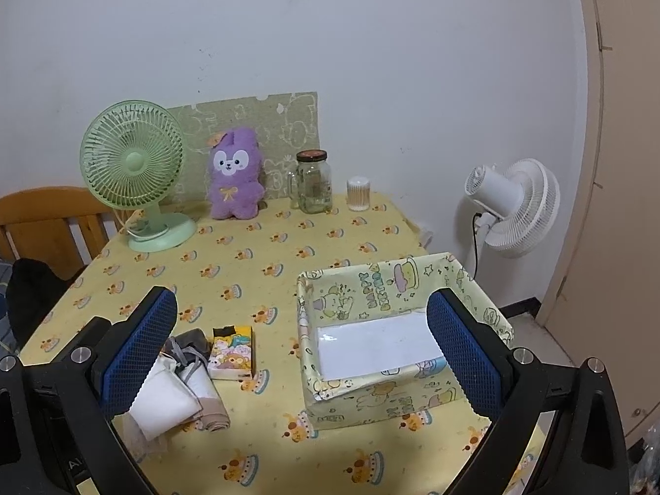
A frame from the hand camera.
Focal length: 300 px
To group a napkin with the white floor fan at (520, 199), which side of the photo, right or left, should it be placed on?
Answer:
Right.
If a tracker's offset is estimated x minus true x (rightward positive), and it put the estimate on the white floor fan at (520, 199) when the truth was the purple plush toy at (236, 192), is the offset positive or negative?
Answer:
Positive.
